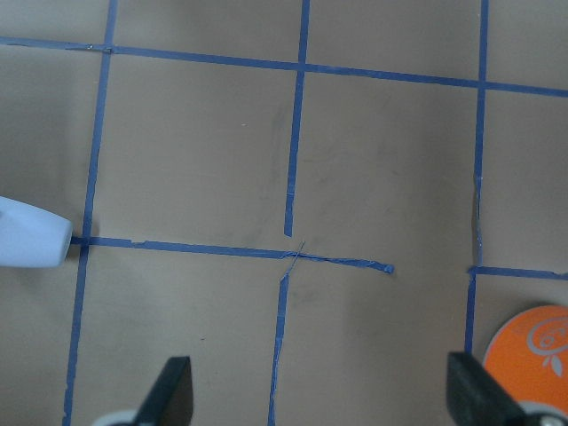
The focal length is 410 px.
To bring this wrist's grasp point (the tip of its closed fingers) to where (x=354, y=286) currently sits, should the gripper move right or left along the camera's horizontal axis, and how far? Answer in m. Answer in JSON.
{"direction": "right", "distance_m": 0.074}

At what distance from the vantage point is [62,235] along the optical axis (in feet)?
1.47

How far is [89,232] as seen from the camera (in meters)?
0.50

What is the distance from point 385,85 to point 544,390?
1.255ft

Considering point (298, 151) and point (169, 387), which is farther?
point (298, 151)

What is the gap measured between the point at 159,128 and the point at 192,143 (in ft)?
0.15

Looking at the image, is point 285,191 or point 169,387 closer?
point 169,387

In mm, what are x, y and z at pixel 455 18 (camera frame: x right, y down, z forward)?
(222, -255, 534)

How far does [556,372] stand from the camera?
0.40 meters

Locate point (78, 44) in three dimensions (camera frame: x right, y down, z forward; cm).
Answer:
(-25.7, -21.1, 51.0)

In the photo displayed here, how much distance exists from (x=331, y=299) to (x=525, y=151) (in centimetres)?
31.6

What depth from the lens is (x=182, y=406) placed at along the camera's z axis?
0.13 meters

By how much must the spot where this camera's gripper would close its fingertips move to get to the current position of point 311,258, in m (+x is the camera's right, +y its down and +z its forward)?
(0.021, -0.003, 0.352)

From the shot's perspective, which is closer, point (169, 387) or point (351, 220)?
point (169, 387)

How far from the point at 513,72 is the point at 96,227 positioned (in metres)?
0.56

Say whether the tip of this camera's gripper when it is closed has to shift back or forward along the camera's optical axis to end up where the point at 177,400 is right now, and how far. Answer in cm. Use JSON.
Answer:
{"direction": "back", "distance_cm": 3.3}

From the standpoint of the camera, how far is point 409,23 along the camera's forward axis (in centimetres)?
53.1

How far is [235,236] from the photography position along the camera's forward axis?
0.51 m

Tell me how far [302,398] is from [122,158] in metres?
0.37

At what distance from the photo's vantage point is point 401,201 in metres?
0.52

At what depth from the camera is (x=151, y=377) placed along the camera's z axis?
49.6 cm

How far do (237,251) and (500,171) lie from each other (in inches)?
13.79

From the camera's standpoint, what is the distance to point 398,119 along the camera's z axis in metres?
0.53

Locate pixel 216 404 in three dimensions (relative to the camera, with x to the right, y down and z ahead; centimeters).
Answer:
(-8.3, 23.0, 49.9)

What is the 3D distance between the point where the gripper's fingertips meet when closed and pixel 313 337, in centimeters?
36.1
